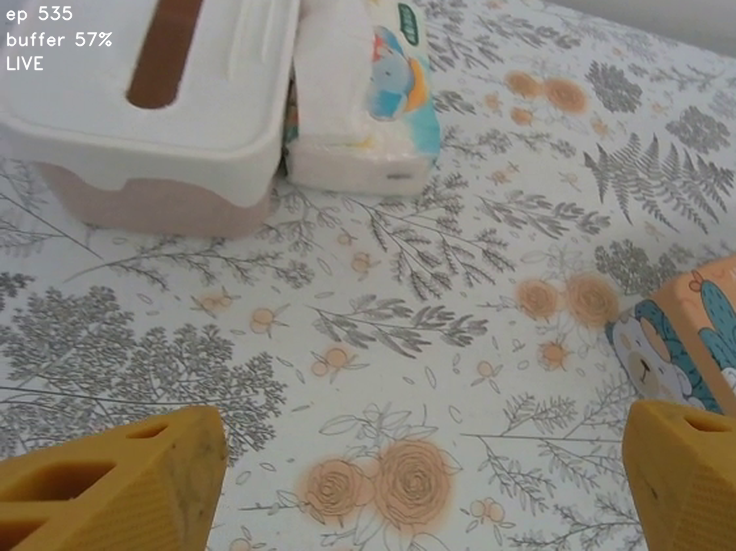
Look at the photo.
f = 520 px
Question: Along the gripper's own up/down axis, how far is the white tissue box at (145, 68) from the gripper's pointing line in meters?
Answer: Moving 0.038 m up aligns it.

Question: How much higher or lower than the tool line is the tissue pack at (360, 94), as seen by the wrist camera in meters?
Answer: About 0.017 m up.

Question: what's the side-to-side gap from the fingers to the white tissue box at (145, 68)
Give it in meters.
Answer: It's 0.137 m left.

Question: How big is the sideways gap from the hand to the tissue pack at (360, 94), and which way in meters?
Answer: I'd say 0.036 m left.

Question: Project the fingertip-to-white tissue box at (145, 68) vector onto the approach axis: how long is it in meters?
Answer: About 0.195 m along the axis.

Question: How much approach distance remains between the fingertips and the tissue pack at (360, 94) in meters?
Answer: Roughly 0.243 m.

